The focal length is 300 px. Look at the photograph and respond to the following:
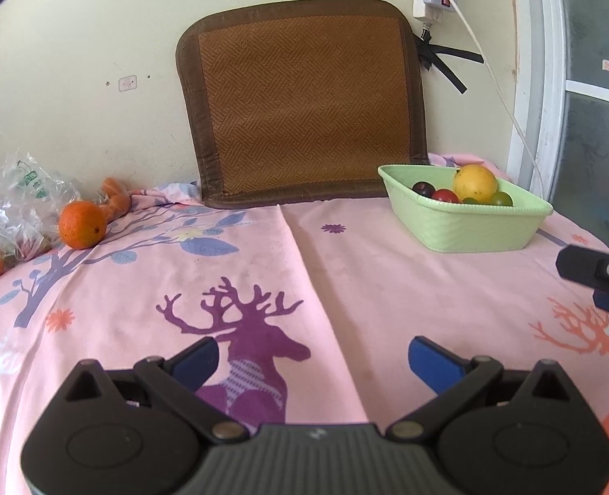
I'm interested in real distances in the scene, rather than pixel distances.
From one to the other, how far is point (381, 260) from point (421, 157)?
0.34 metres

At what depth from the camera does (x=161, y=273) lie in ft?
0.84

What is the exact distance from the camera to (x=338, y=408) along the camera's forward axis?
5.29 inches

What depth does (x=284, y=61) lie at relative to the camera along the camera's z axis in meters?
0.41

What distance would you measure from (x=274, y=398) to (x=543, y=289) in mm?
242

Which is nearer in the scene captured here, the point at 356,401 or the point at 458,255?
the point at 356,401

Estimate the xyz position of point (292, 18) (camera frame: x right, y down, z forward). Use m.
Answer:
(-0.022, -0.358, 0.373)

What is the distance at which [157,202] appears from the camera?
1.494 feet

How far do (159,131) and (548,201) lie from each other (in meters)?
0.76

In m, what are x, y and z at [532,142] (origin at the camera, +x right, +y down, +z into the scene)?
(0.487, -0.239, 0.489)

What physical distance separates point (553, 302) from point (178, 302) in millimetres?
309

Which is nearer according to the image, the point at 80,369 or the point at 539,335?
the point at 80,369

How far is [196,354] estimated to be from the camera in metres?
0.11

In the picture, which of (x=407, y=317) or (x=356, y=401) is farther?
(x=407, y=317)

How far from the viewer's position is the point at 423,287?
0.22 metres

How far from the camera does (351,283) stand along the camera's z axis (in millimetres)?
230

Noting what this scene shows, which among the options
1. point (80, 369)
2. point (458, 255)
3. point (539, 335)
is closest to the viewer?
point (80, 369)

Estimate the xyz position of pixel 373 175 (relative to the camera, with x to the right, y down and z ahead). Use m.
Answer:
(0.113, -0.119, 0.482)

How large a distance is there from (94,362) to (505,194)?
39.4cm

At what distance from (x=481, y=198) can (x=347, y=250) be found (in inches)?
7.76

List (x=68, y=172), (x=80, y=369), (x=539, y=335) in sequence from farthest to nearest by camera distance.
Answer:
(x=68, y=172) → (x=539, y=335) → (x=80, y=369)

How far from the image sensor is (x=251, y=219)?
1.182 ft

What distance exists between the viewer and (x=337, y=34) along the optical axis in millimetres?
392
